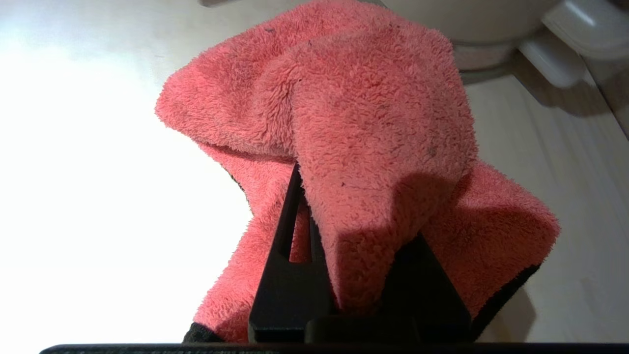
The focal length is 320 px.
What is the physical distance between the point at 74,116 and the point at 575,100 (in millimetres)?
392

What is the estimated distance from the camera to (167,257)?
221 millimetres

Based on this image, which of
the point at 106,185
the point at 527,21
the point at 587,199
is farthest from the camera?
the point at 106,185

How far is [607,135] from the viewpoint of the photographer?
221mm

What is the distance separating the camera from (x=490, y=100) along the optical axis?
233 mm

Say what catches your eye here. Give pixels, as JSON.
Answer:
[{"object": "cloth", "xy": [363, 122]}]

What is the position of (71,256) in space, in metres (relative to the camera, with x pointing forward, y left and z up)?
(0.227, 0.177, -0.057)

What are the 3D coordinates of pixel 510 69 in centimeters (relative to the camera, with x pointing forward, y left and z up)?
(23.8, -14.9, 8.3)

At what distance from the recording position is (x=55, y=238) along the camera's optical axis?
9.12 inches

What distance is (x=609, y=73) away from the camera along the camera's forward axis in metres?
0.217

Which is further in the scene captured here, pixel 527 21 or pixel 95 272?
pixel 95 272

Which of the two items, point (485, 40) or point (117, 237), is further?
point (117, 237)

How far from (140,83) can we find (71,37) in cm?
8.9

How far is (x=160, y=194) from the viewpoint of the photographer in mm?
235

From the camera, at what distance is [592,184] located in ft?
0.699

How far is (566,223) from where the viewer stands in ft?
0.681

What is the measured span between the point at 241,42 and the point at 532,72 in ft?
0.763

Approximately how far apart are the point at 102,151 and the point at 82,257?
82 mm
